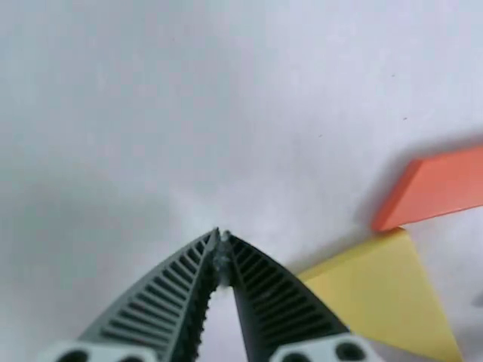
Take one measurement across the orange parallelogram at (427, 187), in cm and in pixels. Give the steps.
True size ≈ 2.5 cm
Edges: (419, 156), (435, 216)
Apparent size = √((435 − 419)² + (216 − 156)²) = 62 px
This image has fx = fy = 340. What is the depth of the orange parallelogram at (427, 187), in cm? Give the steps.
Distance from the camera = focal length × true size / apparent size = 340 × 2.5 / 62 = 13.7 cm
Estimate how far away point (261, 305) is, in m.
0.10
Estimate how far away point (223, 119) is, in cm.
14.3
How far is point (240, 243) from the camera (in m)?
0.12
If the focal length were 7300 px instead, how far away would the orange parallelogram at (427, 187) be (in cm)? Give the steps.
Distance from the camera = focal length × true size / apparent size = 7300 × 2.5 / 62 = 294.4 cm
